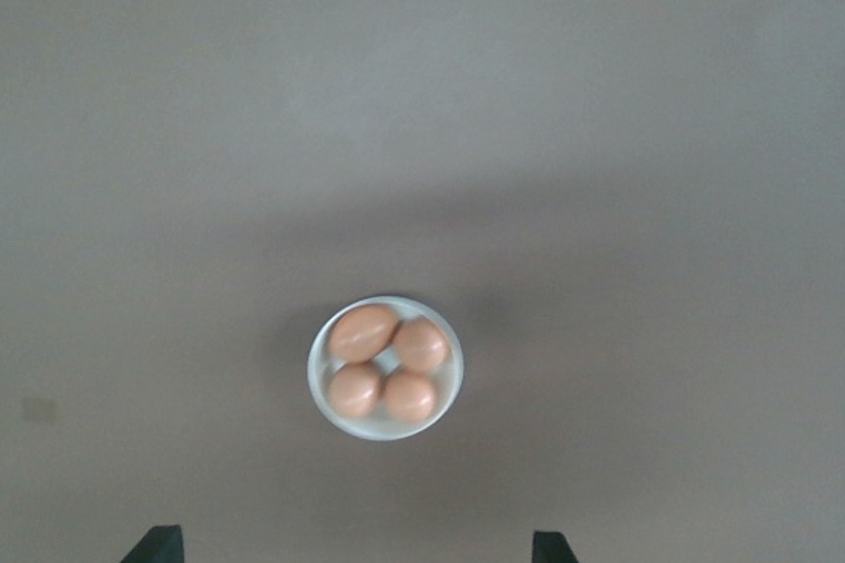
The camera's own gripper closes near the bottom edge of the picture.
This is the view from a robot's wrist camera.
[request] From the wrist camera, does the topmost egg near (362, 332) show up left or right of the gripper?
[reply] Left.
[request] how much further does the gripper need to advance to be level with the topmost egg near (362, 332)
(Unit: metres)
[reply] ~0.306m.
